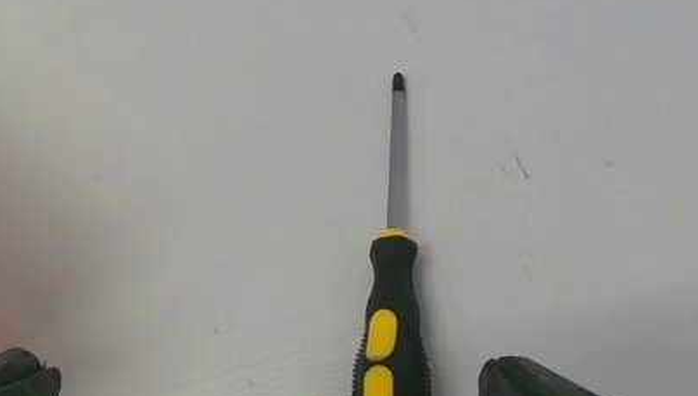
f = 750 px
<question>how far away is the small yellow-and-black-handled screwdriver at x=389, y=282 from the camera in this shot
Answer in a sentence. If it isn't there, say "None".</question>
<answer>The range from the camera to the small yellow-and-black-handled screwdriver at x=389, y=282 is 30.6 centimetres.</answer>
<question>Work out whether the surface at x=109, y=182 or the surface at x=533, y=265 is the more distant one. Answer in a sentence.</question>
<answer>Between the surface at x=533, y=265 and the surface at x=109, y=182, the one that lies farther from the camera is the surface at x=109, y=182.</answer>
